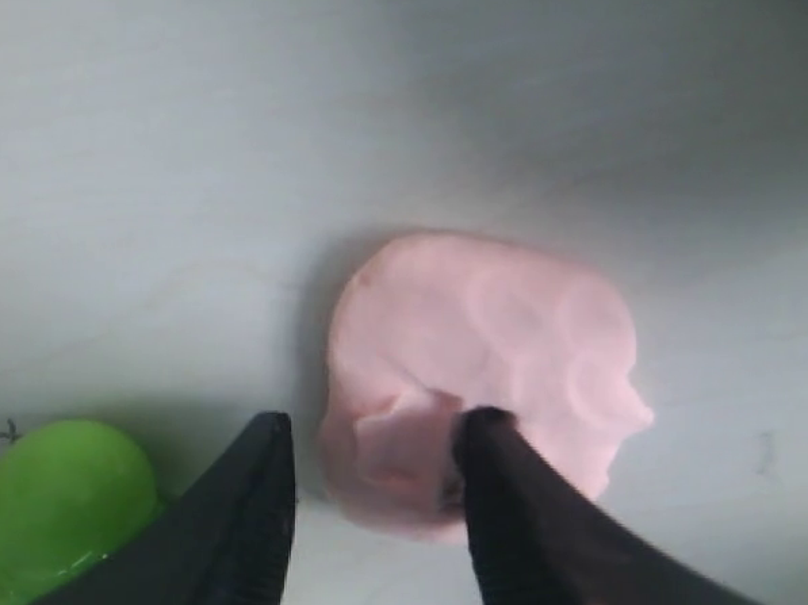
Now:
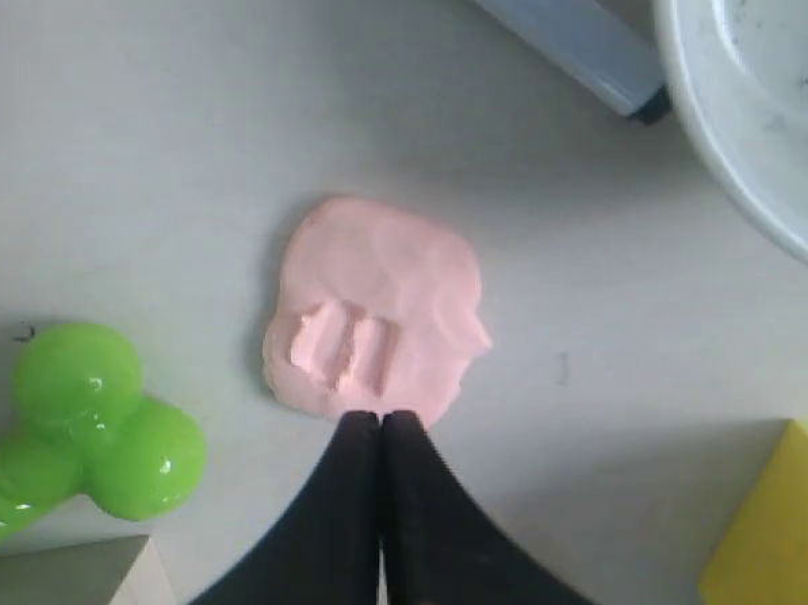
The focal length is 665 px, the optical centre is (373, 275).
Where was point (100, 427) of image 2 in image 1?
hidden
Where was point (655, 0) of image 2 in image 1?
out of view
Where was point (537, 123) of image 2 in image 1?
[725, 97]
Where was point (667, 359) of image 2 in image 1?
out of view
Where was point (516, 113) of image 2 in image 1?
[689, 82]
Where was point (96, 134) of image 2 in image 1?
[42, 165]
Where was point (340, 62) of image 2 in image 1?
[395, 26]
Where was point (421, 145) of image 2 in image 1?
[531, 146]
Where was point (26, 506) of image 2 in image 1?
out of view
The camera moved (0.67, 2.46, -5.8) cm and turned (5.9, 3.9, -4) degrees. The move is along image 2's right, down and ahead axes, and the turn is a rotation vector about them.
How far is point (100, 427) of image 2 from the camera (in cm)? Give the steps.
Same point in image 1: hidden, so can't triangulate
Depth: about 17.1 cm
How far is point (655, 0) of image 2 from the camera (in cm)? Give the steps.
Same point in image 1: out of view, so can't triangulate
Depth: about 10.6 cm
